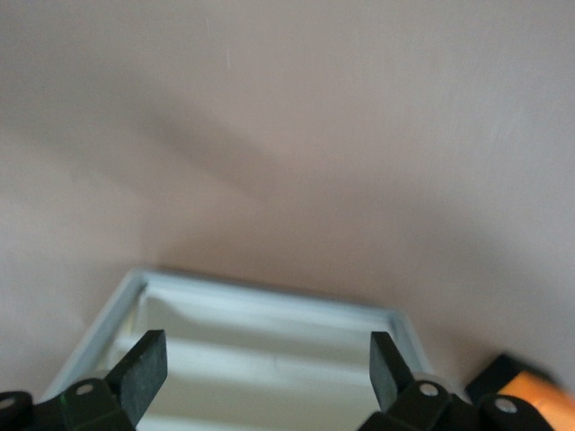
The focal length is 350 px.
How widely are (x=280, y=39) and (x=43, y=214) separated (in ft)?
0.906

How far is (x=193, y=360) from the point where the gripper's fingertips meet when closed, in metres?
0.147

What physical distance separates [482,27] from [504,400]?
10.22 inches

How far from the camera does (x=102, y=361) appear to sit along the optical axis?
0.258 meters

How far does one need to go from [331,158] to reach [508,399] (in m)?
0.229

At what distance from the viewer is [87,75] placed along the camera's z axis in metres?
0.277

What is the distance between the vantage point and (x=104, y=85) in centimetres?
28.0

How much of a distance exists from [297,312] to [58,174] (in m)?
0.258

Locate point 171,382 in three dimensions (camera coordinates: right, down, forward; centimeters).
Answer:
(-9.4, 13.0, 27.4)

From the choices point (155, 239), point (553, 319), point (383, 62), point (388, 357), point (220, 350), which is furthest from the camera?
point (553, 319)

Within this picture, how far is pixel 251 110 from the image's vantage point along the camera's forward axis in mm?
284

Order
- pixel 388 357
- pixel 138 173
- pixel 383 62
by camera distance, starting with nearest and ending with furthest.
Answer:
1. pixel 388 357
2. pixel 383 62
3. pixel 138 173

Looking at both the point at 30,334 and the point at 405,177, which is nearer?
the point at 405,177

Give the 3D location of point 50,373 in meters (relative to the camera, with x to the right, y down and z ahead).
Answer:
(-0.301, 0.194, 0.433)

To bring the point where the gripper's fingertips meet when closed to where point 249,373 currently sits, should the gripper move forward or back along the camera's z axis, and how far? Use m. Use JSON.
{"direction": "forward", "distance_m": 0.123}

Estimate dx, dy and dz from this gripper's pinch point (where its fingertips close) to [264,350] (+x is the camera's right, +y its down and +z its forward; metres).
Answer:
(-0.012, 0.050, 0.133)

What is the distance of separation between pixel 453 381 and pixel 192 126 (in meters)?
0.408

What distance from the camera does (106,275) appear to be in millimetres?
363

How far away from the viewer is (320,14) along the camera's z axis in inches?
9.93

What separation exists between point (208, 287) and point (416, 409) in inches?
10.50

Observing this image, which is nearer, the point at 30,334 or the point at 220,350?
the point at 220,350

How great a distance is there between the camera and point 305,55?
0.265 m

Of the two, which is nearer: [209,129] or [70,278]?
[209,129]

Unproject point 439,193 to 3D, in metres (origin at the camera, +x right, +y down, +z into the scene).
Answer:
(0.133, -0.023, 0.310)

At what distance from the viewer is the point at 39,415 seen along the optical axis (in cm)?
10.1

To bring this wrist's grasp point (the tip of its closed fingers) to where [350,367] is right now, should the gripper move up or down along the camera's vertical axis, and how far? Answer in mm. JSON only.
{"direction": "down", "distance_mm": 65}

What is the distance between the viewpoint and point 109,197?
324mm
